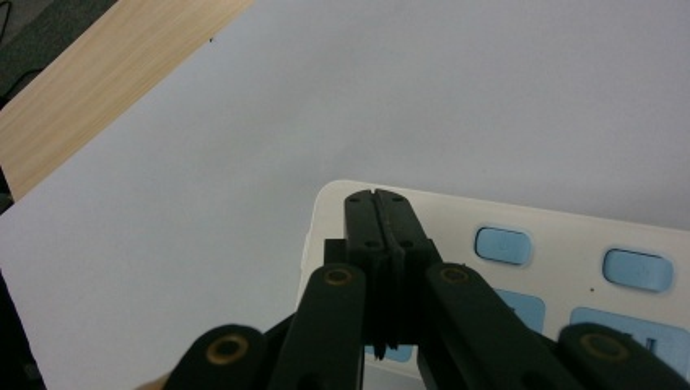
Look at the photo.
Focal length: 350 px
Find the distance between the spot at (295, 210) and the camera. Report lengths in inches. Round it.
7
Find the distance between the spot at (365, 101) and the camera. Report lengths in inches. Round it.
7
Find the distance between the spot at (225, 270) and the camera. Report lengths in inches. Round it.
7
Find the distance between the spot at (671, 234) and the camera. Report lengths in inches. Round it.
5
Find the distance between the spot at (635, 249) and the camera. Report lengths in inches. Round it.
5
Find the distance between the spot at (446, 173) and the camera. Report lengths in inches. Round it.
7
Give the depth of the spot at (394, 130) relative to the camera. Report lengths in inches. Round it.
7
